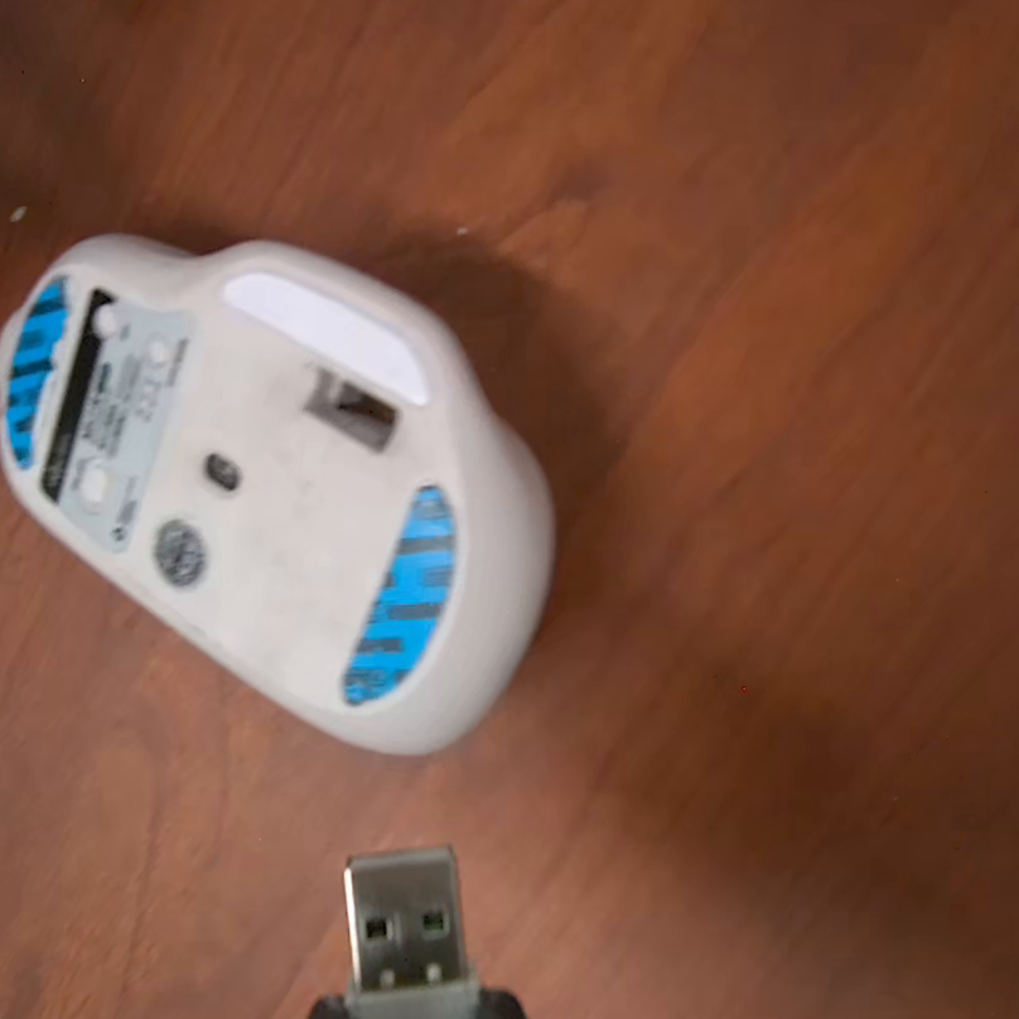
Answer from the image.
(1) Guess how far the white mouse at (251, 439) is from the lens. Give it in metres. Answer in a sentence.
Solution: The camera sees the white mouse at (251, 439) at a depth of 0.139 metres.
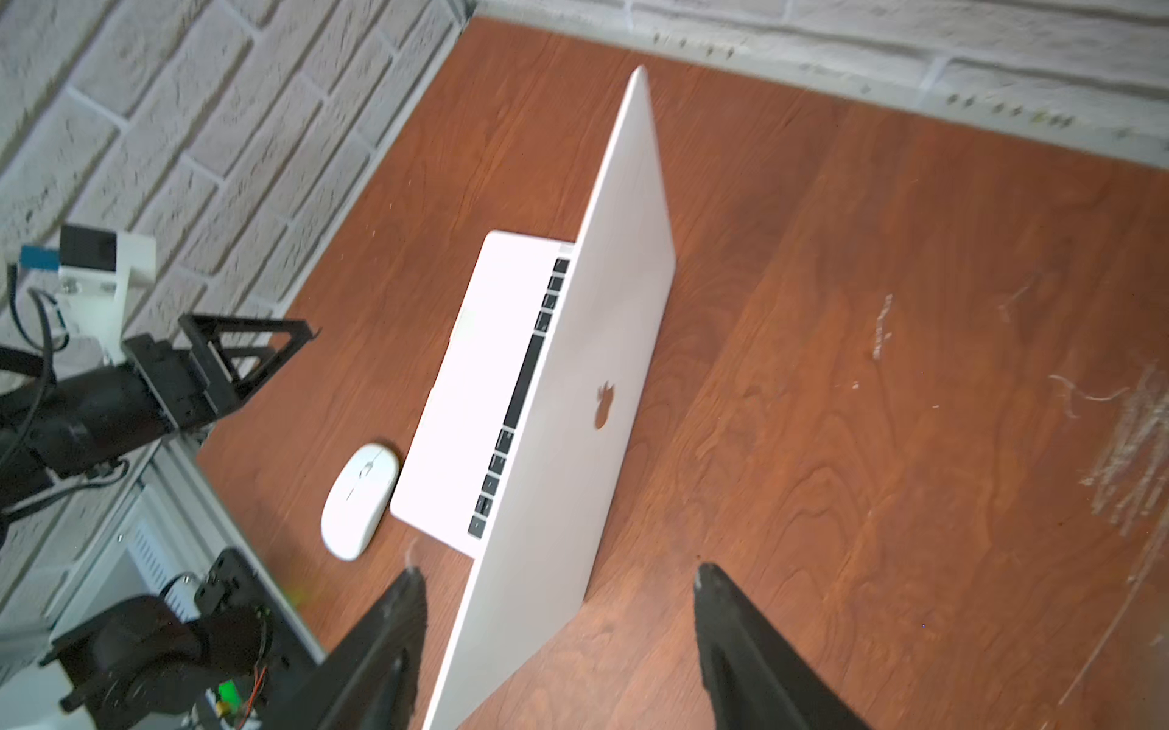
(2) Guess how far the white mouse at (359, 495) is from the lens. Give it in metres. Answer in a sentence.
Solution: The camera sees the white mouse at (359, 495) at a depth of 0.424 metres.
